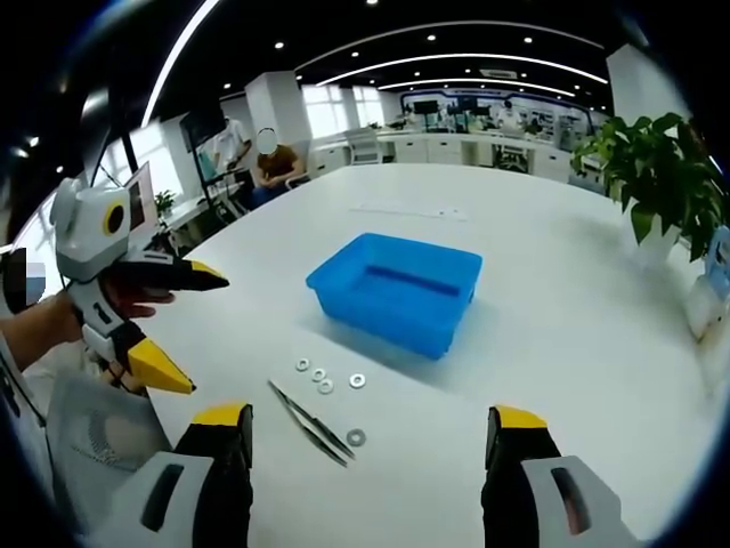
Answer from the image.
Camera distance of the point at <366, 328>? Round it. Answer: 26 centimetres
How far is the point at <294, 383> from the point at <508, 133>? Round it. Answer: 375 centimetres
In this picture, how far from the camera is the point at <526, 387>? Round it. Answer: 17 centimetres
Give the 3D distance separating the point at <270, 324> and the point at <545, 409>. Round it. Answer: 33 centimetres
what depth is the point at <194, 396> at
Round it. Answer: 22 centimetres
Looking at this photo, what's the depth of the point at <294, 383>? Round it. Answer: 23 centimetres
